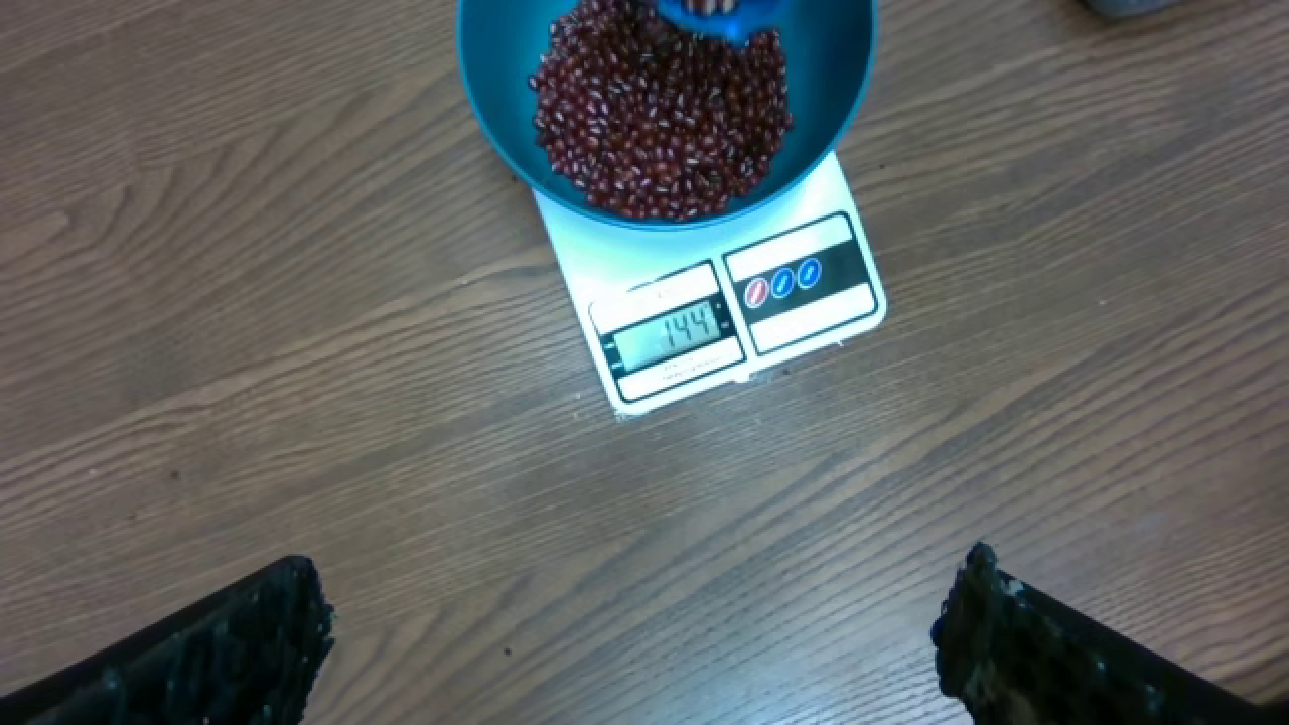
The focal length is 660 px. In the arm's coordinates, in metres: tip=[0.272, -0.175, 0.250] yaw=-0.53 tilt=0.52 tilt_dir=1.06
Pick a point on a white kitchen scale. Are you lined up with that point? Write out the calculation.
White kitchen scale: pixel (722, 299)
Going straight down, the gripper lands at: (649, 460)
Gap right in the picture: about 0.037 m
Gap up in the picture: about 0.084 m
Picture right, in the arm's axes = (cos(yaw), sin(yaw)) = (cos(-0.53), sin(-0.53)) = (0.863, -0.506)
Picture up, in the arm's axes = (-sin(yaw), cos(yaw)) = (0.506, 0.863)
Move = gap right * picture right + gap up * picture up = 0.037 * (0.863, -0.506) + 0.084 * (0.506, 0.863) = (0.074, 0.054) m
Target = tip + move = (0.272, -0.175) + (0.074, 0.054) = (0.346, -0.121) m
Distance to move = sqrt(0.074^2 + 0.054^2) = 0.092 m
Lined up (within 0.02 m)? 0.092 >= 0.02, so no
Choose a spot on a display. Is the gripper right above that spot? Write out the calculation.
Display: pixel (681, 331)
Going straight down, the gripper lands at: (649, 460)
Gap right in the picture: about 0.016 m
Gap up in the picture: about 0.067 m
Picture right, in the arm's axes = (cos(yaw), sin(yaw)) = (cos(-0.53), sin(-0.53)) = (0.863, -0.506)
Picture up, in the arm's axes = (-sin(yaw), cos(yaw)) = (0.506, 0.863)
Move = gap right * picture right + gap up * picture up = 0.016 * (0.863, -0.506) + 0.067 * (0.506, 0.863) = (0.048, 0.050) m
Target = tip + move = (0.272, -0.175) + (0.048, 0.050) = (0.320, -0.125) m
Distance to move = sqrt(0.048^2 + 0.050^2) = 0.069 m
Lined up (within 0.02 m)? 0.069 >= 0.02, so no
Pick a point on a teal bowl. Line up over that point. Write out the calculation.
Teal bowl: pixel (834, 43)
Going straight down, the gripper lands at: (649, 460)
Gap right in the picture: about 0.081 m
Gap up in the picture: about 0.189 m
Picture right, in the arm's axes = (cos(yaw), sin(yaw)) = (cos(-0.53), sin(-0.53)) = (0.863, -0.506)
Picture up, in the arm's axes = (-sin(yaw), cos(yaw)) = (0.506, 0.863)
Move = gap right * picture right + gap up * picture up = 0.081 * (0.863, -0.506) + 0.189 * (0.506, 0.863) = (0.166, 0.122) m
Target = tip + move = (0.272, -0.175) + (0.166, 0.122) = (0.438, -0.053) m
Distance to move = sqrt(0.166^2 + 0.122^2) = 0.206 m
Already lined up (within 0.02 m)? 0.206 >= 0.02, so no
